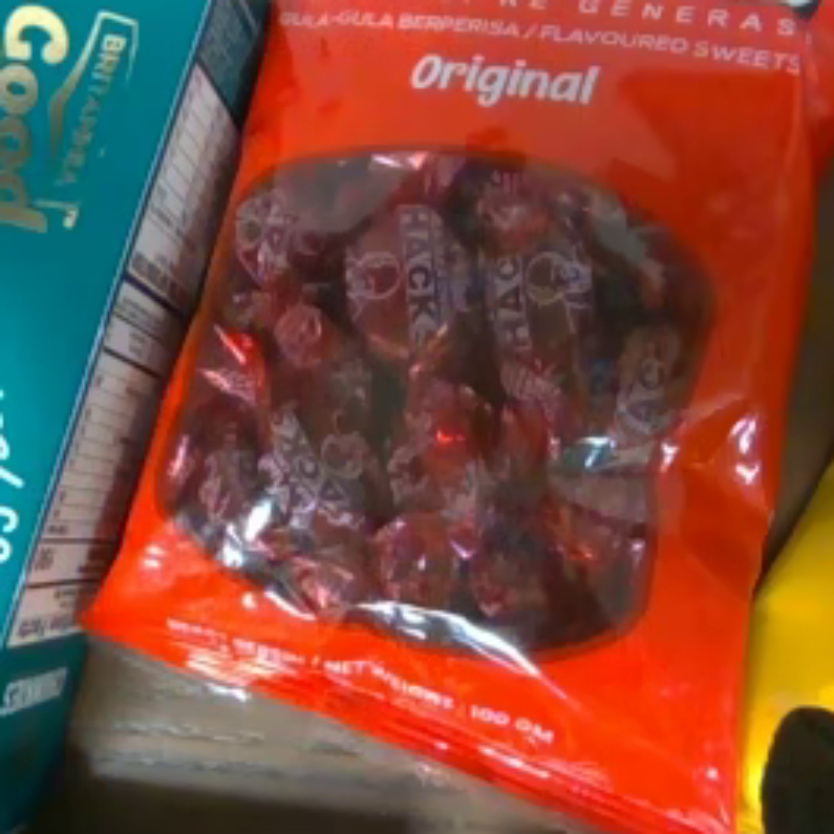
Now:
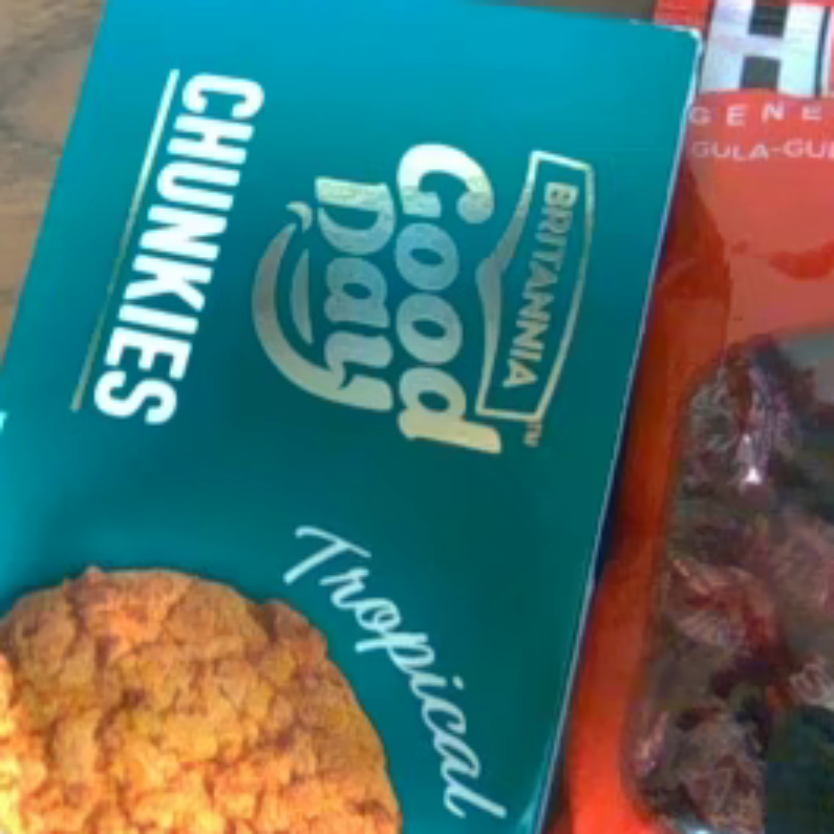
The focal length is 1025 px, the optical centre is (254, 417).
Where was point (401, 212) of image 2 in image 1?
[3, 56]
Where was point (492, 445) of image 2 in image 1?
[42, 226]
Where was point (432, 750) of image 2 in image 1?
out of view
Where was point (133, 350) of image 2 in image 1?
out of view
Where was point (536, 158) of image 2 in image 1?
[101, 17]
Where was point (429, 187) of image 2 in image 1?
[25, 37]
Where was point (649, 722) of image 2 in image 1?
[172, 445]
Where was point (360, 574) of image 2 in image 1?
out of view
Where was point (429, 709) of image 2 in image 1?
out of view
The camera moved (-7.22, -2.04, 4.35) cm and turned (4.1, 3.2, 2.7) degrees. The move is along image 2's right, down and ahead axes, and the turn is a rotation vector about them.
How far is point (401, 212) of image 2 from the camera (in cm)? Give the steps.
Match in image 1: (3, 56)
Lens distortion: small
Without the rotation = (3, 56) rotated by (-4.1, -3.2, -2.7) degrees = (-67, 145)
Parallax in x = -67 - 401 = -468 px
Pixels from centre = -67 - 254 = -321 px
Depth = (focal length * move right - pixels from centre * move ahead) / parallax = (1025 * (-7.22) - (-321) * 4.35) / (-468) = (-7400.5 - (-1396.35)) / (-468) = -6004.15 / (-468) = 12.8 cm
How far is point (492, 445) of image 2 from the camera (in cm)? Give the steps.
Match in image 1: (42, 226)
Lens distortion: small
Without the rotation = (42, 226) rotated by (-4.1, -3.2, -2.7) degrees = (-23, 311)
Parallax in x = -23 - 492 = -515 px
Pixels from centre = -23 - 254 = -277 px
Depth = (focal length * move right - pixels from centre * move ahead) / parallax = (1025 * (-7.22) - (-277) * 4.35) / (-515) = (-7400.5 - (-1204.95)) / (-515) = -6195.55 / (-515) = 12.0 cm
